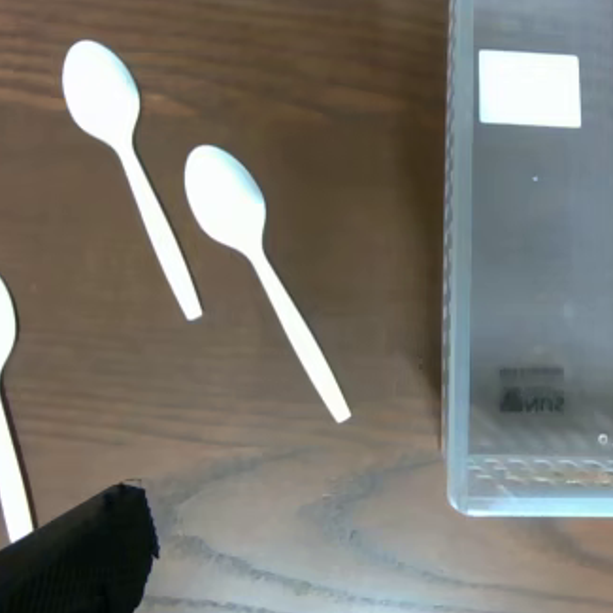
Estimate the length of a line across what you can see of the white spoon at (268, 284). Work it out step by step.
True size ≈ 16.6 cm
Edges: (200, 148), (336, 420)
Size in pixels = √((336 − 200)² + (420 − 148)²) = 304 px
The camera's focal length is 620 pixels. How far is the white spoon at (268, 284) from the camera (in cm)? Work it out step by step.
Depth = focal length × true size ÷ size in pixels = 620 × 16.6 ÷ 304 = 33.9 cm
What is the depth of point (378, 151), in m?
0.347
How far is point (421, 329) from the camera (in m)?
0.338
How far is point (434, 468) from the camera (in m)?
0.330
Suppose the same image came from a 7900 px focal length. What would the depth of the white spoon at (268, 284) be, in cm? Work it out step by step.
Depth = focal length × true size ÷ size in pixels = 7900 × 16.6 ÷ 304 = 431.4 cm
